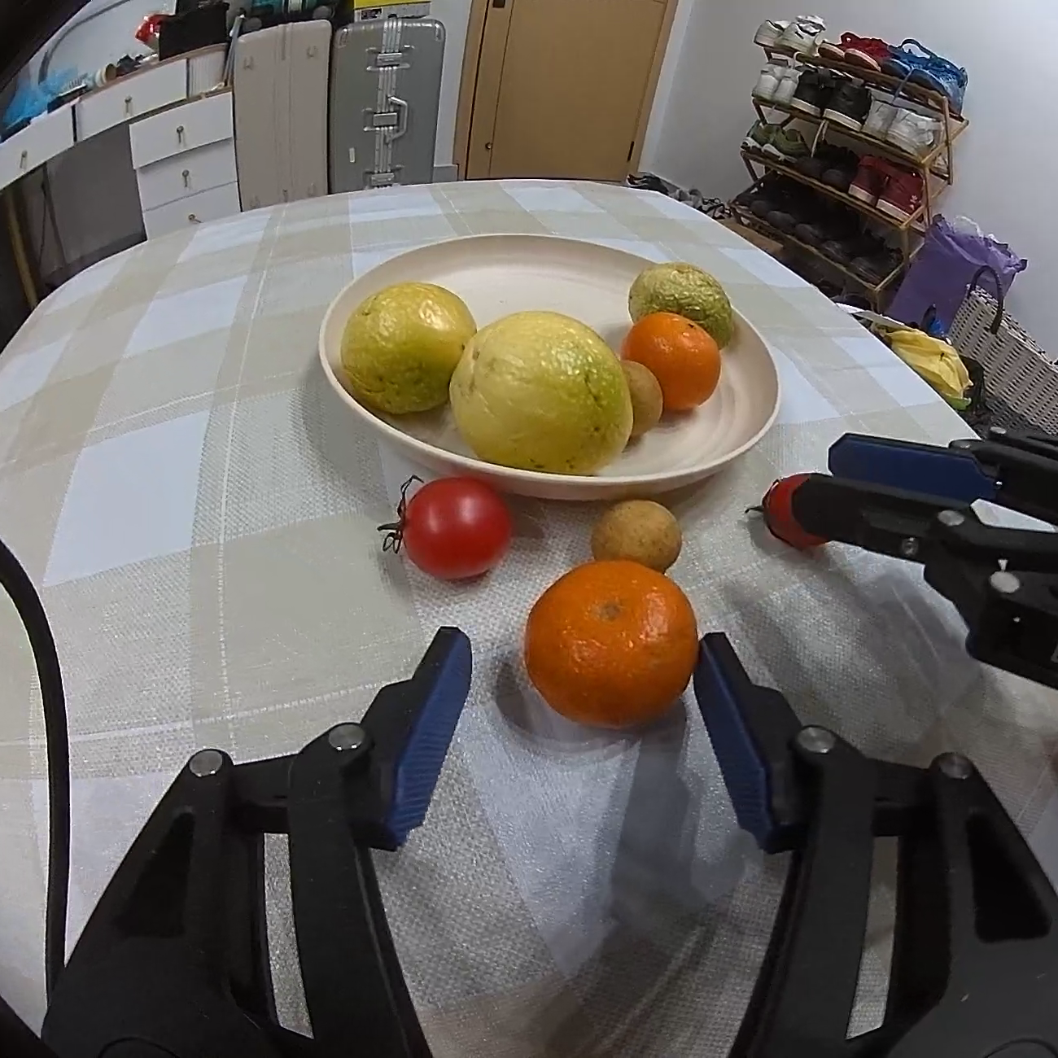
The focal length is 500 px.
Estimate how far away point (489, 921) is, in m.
0.085
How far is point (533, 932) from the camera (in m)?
0.085
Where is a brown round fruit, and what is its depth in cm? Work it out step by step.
Location: (636, 531)
Opposite edges: (596, 524), (681, 541)
Apparent size = sqrt((681 - 596)^2 + (541 - 524)^2) = 87 px
True size: about 2.6 cm
Distance = focal length * true size / apparent size = 500 * 2.6 / 87 = 14.9 cm
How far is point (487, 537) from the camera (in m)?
0.131
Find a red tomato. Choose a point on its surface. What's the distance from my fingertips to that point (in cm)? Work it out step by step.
Where the fingertips would meet: at (579, 642), depth: about 13.1 cm
Red tomato: at (456, 526), depth: about 12.7 cm
Ahead = object depth - fingertip depth = 12.7 - 13.1 = -0.4 cm
Right of the fingertips: about -3.2 cm
Down from the fingertips: about -3.1 cm
Straight-line distance = sqrt(ahead^2 + right^2 + down^2) = sqrt((-0.4)^2 + (-3.2)^2 + (-3.1)^2) = 4.5 cm
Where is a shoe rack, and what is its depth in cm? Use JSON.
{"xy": [935, 167], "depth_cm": 90.0}
